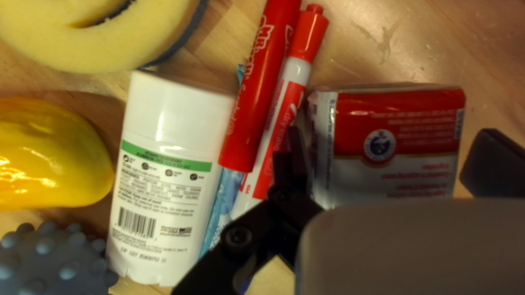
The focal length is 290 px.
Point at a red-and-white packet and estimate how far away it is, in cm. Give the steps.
Position in the image: (388, 136)
Edge pixels: (312, 148), (459, 140)
Span in the image = √((459 − 312)² + (148 − 140)²) = 147 px
True span ≈ 6.7 cm
Depth = focal length × true span ÷ span in the image = 290 × 6.7 ÷ 147 = 13.2 cm
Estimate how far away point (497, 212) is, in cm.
7.5
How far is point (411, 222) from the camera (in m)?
0.073
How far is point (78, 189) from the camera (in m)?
0.142
